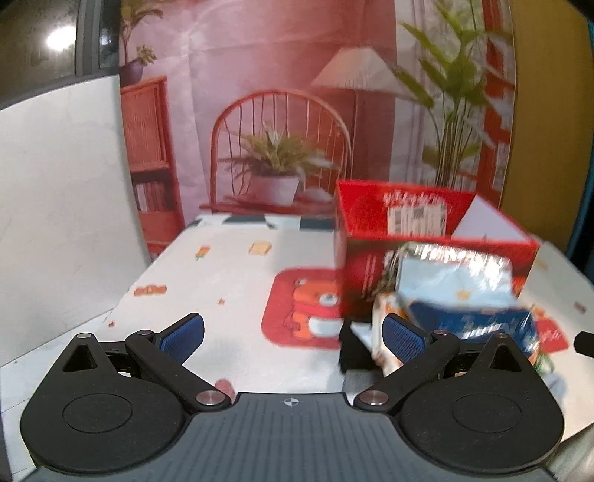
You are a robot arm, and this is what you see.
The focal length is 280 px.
| real distance point (219, 339) to point (168, 136) (millimetres) | 667 |
| point (202, 251) distance from viewpoint (millimetres) | 527 |
| sensor-to-point (271, 249) distance (millimetres) | 533 |
| depth at point (219, 339) (millimetres) | 331 |
| point (362, 280)/point (193, 90) closer to camera | point (362, 280) |
